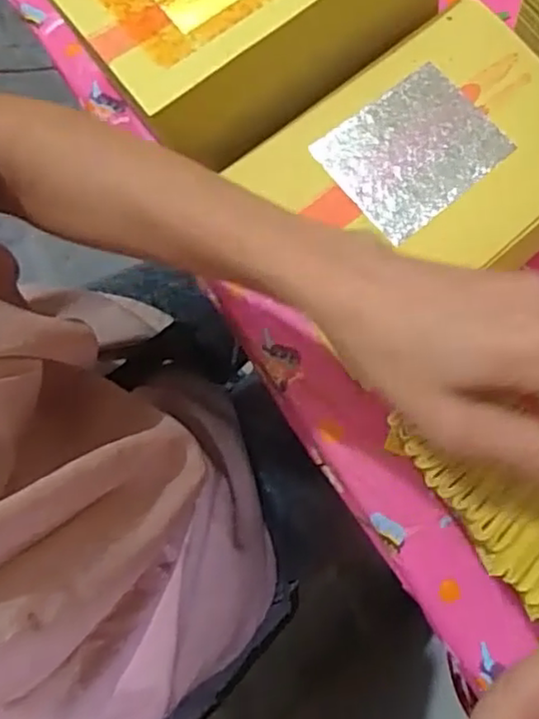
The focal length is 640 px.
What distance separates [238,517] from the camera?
1.775 feet

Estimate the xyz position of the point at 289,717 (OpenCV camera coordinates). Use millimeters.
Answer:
(55, 548, 1158)

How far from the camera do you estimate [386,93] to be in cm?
41.1

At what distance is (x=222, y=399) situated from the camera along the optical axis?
60.0cm

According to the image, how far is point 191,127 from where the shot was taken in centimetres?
39.9

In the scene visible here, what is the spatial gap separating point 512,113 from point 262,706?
1.101m

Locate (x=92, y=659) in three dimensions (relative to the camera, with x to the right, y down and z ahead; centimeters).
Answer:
(-6.5, 11.7, 31.7)

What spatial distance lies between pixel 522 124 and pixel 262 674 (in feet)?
3.701

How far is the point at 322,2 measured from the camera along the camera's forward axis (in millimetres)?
374

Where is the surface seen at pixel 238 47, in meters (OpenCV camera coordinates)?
(-0.017, -0.189, 0.375)

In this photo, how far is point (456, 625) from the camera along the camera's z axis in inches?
16.83

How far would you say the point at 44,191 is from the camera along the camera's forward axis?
0.335m

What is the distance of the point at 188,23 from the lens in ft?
1.255

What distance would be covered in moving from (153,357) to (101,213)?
272 millimetres

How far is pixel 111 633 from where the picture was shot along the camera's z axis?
33.8 centimetres

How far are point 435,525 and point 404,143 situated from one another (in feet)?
0.833

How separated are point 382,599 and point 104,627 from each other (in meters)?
1.007
